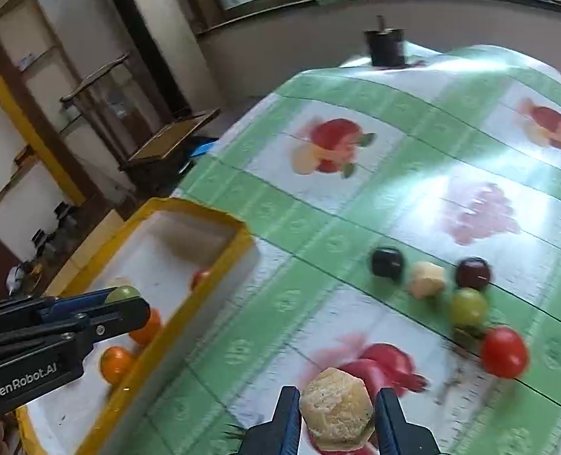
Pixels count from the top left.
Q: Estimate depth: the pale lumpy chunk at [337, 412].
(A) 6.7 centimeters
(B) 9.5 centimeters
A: B
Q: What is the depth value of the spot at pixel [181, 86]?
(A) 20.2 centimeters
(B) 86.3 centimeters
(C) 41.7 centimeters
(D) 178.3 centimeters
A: D
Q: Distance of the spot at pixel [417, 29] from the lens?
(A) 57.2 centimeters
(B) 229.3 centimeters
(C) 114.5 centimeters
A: C
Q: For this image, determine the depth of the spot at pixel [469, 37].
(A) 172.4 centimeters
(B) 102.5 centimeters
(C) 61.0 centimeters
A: B
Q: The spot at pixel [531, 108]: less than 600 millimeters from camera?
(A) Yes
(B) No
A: A
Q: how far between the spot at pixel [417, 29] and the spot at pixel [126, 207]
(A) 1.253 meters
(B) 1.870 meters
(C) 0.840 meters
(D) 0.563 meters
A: B
